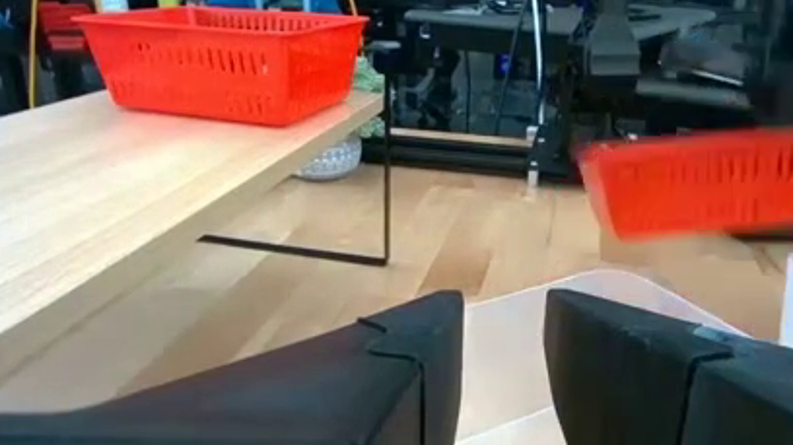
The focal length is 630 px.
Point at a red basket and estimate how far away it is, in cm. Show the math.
Position in the image: (245, 67)
Edge pixels: (95, 58), (352, 72)
Apparent size = sqrt((352 - 95)**2 + (72 - 58)**2) = 257 px
True size ~ 16.3 cm
Distance from the camera = focal length * true size / apparent size = 630 * 16.3 / 257 = 40.0 cm
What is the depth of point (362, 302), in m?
0.490
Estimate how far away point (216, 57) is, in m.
0.376
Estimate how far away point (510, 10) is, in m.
1.235
